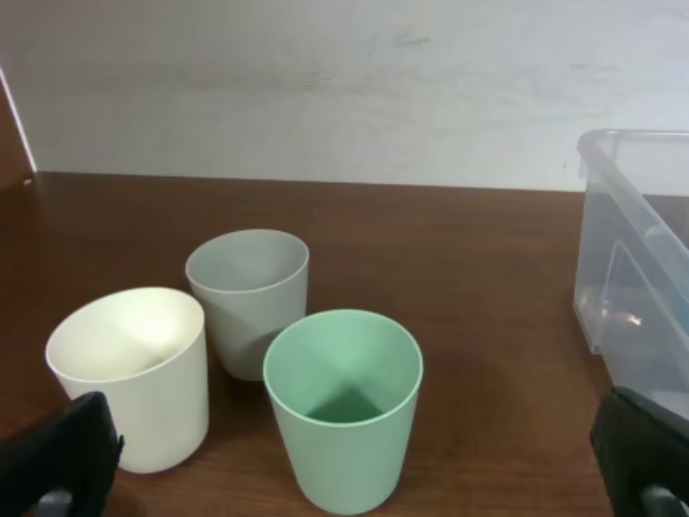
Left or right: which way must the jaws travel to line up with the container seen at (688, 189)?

Right!

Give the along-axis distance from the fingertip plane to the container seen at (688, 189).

The container seen at (688, 189) is 28.0 centimetres ahead.

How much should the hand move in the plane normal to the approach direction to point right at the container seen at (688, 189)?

Move the gripper 24.4 centimetres right and 5.7 centimetres down.

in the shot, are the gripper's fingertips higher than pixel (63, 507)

Yes.

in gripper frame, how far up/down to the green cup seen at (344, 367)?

Go 12.0 centimetres down.

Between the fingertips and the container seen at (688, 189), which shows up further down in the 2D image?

The fingertips are further down in the 2D image.

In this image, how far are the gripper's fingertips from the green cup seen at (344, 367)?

Roughly 19.6 centimetres.

